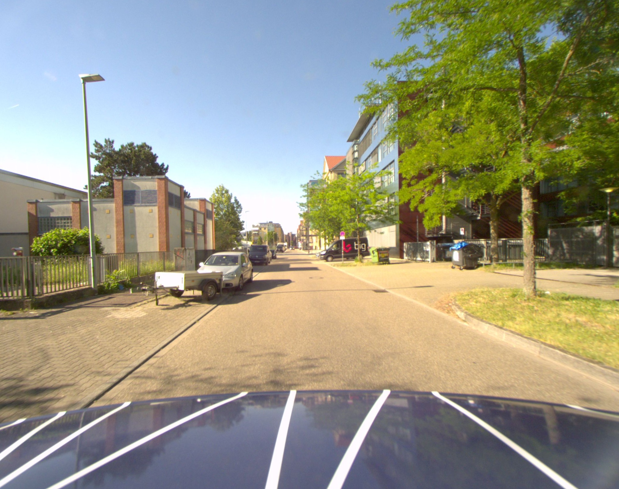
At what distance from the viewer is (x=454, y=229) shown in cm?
2609

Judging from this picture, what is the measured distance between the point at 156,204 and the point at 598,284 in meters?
21.7

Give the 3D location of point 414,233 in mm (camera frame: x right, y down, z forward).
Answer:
(9935, -1001, 27265)

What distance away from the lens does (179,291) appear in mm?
7522

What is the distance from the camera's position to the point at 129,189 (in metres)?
17.9

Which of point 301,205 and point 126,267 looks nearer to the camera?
point 126,267

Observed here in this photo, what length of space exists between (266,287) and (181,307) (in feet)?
15.0

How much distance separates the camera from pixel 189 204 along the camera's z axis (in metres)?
25.5

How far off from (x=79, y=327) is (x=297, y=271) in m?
13.7

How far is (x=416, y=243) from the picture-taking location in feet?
80.9

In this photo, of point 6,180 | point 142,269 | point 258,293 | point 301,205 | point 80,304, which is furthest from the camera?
point 301,205

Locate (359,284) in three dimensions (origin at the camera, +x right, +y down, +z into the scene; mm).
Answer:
(2173, 1785, 12288)

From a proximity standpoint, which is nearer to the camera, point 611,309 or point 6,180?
point 611,309

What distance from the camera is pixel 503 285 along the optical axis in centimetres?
1076

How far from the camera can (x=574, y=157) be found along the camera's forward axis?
40.0 feet

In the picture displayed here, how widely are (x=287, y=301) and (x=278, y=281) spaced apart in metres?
5.64

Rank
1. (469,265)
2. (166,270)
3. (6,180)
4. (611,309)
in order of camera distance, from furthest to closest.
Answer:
1. (6,180)
2. (469,265)
3. (166,270)
4. (611,309)

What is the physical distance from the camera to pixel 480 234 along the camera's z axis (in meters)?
27.7

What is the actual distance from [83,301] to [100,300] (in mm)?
470

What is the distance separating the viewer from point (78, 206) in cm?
1685

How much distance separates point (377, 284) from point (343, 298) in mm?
3918

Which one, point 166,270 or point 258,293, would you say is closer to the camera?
point 258,293

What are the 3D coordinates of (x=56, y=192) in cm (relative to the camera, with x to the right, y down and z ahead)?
(-2510, -514, 2605)
